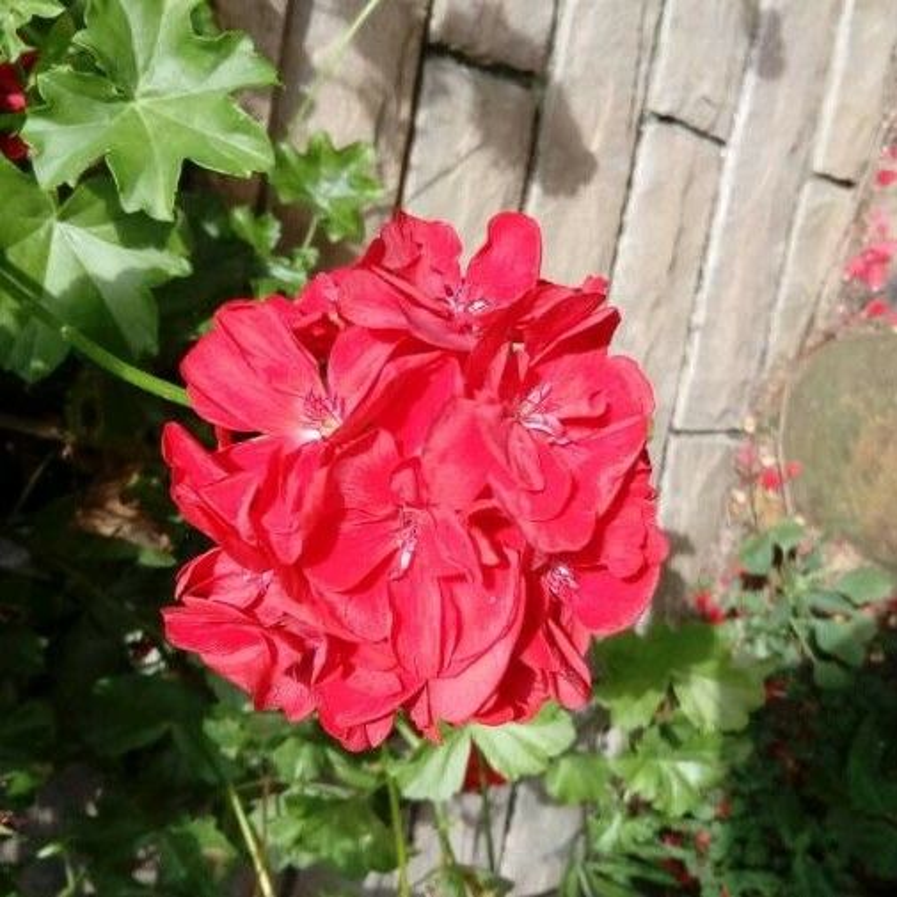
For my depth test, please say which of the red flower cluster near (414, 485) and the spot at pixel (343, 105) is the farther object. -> That's the spot at pixel (343, 105).
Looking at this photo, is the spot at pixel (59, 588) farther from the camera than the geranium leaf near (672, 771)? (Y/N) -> N
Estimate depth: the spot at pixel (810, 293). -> It's roughly 0.700 m from the lens.
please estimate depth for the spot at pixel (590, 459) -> Estimated at 0.405 m.
